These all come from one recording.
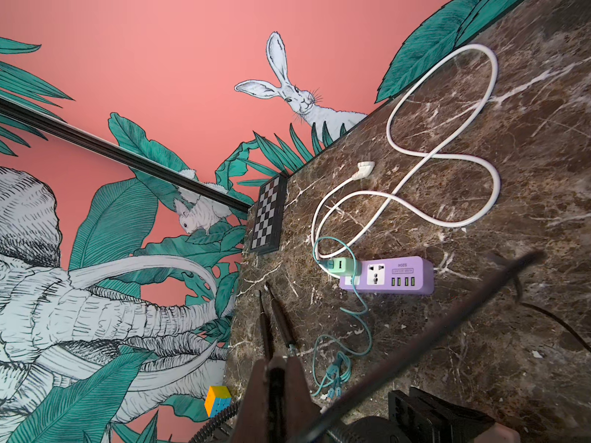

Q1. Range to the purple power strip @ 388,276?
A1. 42.3 cm

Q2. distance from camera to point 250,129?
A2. 73.1 cm

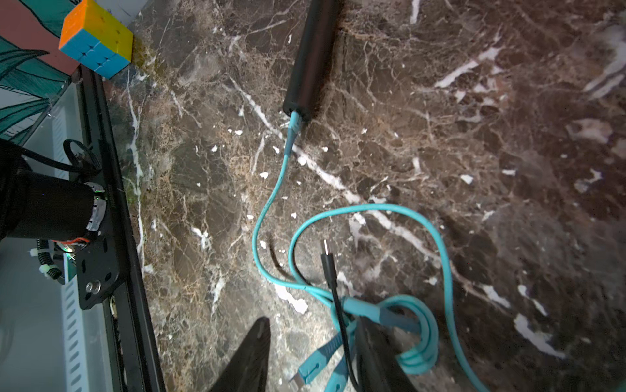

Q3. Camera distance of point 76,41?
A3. 28.3 cm

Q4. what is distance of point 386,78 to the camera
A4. 16.3 cm

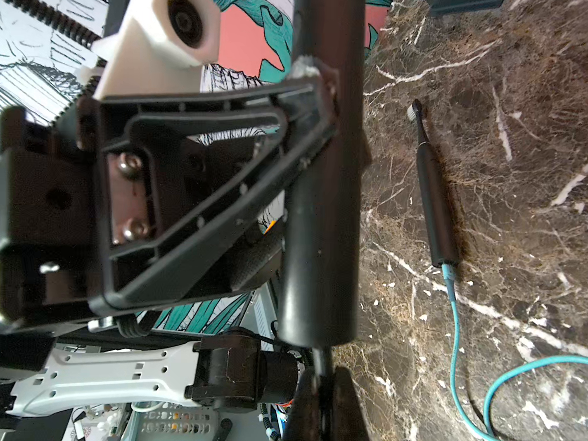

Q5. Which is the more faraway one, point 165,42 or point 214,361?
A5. point 214,361

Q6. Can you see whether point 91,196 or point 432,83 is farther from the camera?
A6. point 432,83

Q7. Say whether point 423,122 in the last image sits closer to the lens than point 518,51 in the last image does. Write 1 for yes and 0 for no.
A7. 0

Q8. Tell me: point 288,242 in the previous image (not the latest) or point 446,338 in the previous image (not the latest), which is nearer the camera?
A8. point 446,338 in the previous image (not the latest)

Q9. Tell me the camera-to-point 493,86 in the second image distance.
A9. 13.4 cm

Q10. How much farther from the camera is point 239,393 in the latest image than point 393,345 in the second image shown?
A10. 21.3 cm

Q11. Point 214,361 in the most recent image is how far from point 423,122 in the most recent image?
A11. 38.2 cm

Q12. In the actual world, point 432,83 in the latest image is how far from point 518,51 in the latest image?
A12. 10.1 cm

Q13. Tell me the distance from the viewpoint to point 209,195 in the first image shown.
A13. 99.0 cm

